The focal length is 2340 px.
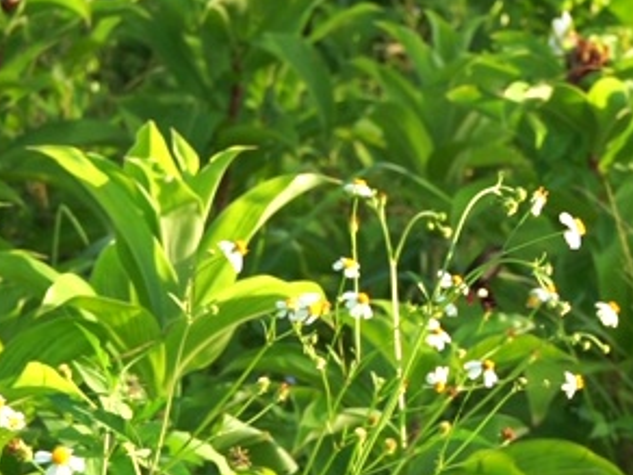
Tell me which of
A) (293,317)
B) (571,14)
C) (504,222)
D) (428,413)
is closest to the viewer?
(293,317)

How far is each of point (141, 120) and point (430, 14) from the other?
537 mm

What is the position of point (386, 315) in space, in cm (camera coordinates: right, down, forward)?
(9, 10, 301)

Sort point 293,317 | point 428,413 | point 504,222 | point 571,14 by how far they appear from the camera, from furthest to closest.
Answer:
1. point 571,14
2. point 504,222
3. point 428,413
4. point 293,317

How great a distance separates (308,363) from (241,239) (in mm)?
229

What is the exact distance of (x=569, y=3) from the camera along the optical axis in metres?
4.41

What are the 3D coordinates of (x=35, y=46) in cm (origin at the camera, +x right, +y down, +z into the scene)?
(-45, -31, 383)

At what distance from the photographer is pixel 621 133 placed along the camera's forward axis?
3471 millimetres

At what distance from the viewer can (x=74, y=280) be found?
2.72m

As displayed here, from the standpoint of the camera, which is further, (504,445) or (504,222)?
(504,222)

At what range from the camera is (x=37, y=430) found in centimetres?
277

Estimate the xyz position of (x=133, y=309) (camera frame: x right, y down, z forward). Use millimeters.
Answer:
(-207, 81, 2663)

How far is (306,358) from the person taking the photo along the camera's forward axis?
3006mm

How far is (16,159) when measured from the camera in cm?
379

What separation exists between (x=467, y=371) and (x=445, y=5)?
2.58m

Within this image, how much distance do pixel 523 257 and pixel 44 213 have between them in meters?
1.07

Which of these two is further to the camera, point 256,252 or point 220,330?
point 256,252

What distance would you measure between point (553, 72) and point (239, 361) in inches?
34.6

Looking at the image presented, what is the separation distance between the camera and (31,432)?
107 inches

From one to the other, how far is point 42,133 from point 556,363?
1089mm

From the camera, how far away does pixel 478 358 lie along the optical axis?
2.93m

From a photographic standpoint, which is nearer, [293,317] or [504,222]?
[293,317]

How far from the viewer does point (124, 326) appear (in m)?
2.70
